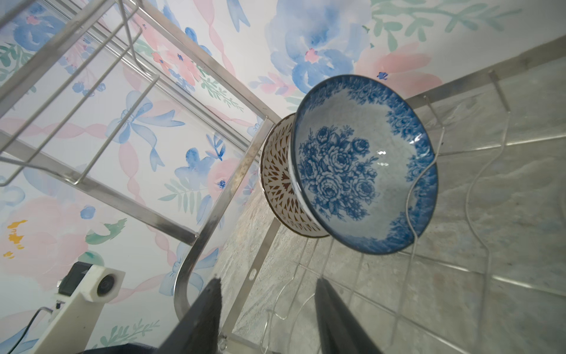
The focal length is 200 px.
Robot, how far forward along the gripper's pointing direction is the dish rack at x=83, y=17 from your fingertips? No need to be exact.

163 millimetres

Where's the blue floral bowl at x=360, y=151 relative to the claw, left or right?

right

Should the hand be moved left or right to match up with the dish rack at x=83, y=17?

left

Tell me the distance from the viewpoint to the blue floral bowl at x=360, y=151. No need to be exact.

163 millimetres

